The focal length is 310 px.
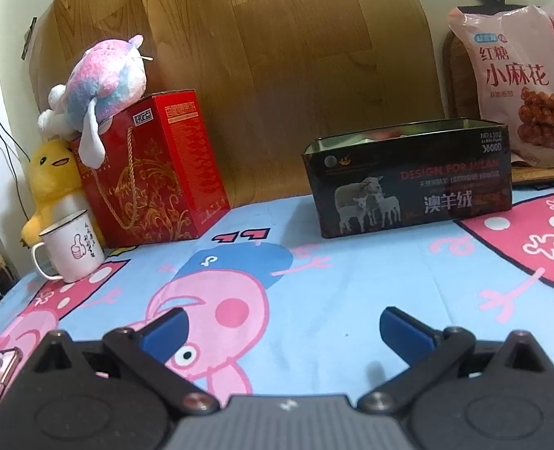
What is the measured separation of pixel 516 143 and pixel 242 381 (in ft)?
1.431

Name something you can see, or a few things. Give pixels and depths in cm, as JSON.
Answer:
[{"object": "red gift box", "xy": [154, 171], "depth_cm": 38.1}, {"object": "plush toy", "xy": [96, 89], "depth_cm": 33.8}, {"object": "wood-look panel", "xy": [281, 60], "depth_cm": 40.6}, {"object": "white mug", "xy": [69, 247], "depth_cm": 36.7}, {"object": "black open tin", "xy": [408, 181], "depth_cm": 25.9}, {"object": "yellow duck", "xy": [51, 179], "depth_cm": 39.7}]

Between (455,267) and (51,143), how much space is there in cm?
60.1

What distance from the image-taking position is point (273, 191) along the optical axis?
19.40 inches

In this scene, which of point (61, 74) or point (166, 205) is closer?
point (166, 205)

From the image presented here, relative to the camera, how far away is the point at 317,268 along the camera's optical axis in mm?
254

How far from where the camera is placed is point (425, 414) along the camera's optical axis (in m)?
0.049

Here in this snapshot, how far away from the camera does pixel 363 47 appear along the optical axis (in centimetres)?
37.2

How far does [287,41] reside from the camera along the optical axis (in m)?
0.390

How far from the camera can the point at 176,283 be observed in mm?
292

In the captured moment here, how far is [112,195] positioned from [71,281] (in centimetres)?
14.8

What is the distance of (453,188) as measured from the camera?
25.1 centimetres

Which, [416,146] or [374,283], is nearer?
[374,283]

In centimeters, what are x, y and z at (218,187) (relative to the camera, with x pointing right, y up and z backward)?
(-9.0, 5.8, -46.0)

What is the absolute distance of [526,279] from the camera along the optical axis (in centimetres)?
15.7

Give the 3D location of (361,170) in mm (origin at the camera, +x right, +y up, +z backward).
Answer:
(76, 50, -266)

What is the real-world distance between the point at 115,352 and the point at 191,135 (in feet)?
1.227

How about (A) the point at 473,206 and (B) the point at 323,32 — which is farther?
(B) the point at 323,32
